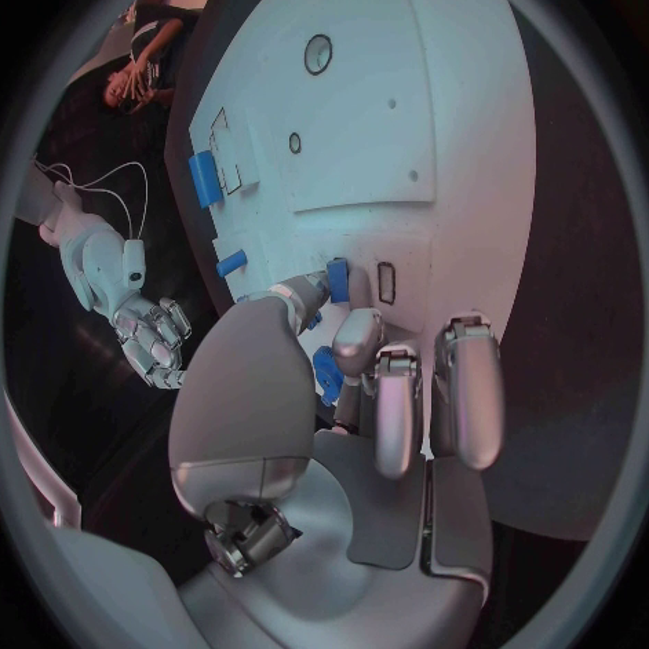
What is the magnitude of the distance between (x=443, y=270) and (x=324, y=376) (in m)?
0.150

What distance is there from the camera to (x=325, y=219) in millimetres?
123

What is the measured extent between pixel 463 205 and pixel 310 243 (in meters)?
0.106

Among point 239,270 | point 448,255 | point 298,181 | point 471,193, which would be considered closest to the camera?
point 471,193

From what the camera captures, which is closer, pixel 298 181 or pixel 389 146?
pixel 389 146

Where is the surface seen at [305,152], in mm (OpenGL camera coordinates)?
(-13, 90, -102)

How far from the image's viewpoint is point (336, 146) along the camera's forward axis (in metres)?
0.089

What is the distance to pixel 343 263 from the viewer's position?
122 mm

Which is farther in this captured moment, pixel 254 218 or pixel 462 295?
pixel 254 218

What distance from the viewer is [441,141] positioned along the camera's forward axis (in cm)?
6.0

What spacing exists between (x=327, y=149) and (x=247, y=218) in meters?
0.121

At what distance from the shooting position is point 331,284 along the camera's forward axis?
128 mm

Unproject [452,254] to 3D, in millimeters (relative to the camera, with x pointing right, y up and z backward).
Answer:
(67, 30, -82)

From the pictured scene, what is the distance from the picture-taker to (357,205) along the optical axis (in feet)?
0.344

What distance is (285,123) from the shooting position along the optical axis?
98mm

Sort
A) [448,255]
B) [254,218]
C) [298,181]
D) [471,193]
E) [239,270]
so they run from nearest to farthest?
1. [471,193]
2. [448,255]
3. [298,181]
4. [254,218]
5. [239,270]

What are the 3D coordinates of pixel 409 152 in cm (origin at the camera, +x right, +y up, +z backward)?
(4.1, 6.6, -7.0)

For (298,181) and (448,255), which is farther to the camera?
(298,181)

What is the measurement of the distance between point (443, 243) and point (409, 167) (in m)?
0.035

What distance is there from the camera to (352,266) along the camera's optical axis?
0.410 feet

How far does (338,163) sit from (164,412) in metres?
1.172

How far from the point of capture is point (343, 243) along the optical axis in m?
0.121

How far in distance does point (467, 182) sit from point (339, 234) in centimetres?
8.2
